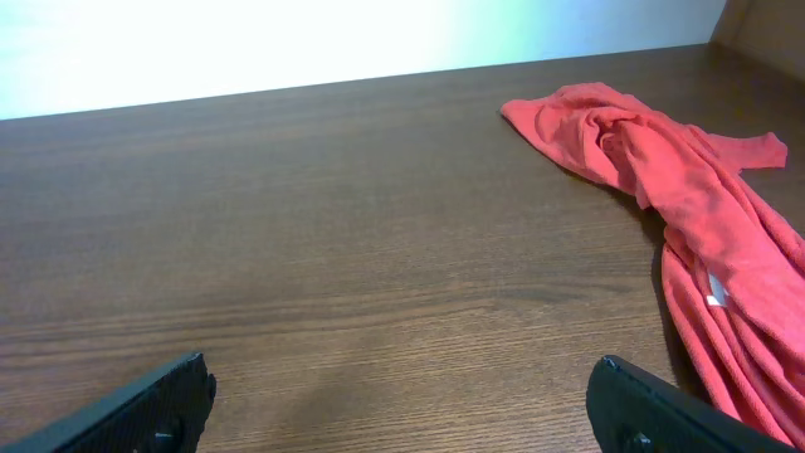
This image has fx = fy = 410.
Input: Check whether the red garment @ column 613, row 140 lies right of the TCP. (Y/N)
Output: Y
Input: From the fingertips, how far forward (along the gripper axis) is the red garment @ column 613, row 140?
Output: Roughly 0.301 metres.
